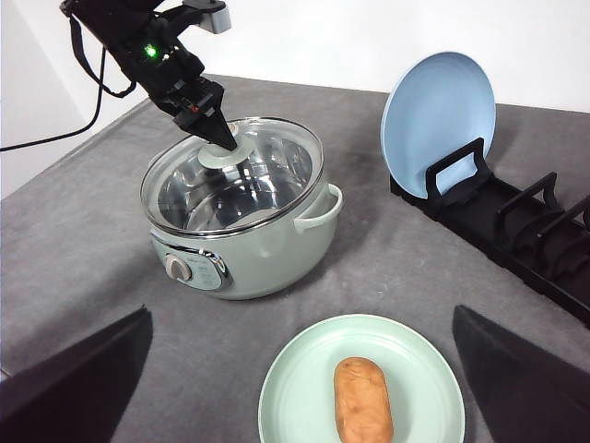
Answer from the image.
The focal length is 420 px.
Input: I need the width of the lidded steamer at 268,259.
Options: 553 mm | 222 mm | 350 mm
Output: 222 mm
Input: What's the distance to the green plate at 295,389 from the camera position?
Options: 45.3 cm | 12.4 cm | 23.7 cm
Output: 45.3 cm
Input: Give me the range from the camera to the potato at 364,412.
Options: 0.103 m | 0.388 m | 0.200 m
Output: 0.388 m
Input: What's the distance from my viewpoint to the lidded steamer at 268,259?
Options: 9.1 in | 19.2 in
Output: 19.2 in
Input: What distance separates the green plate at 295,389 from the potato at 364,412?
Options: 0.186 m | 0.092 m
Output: 0.092 m
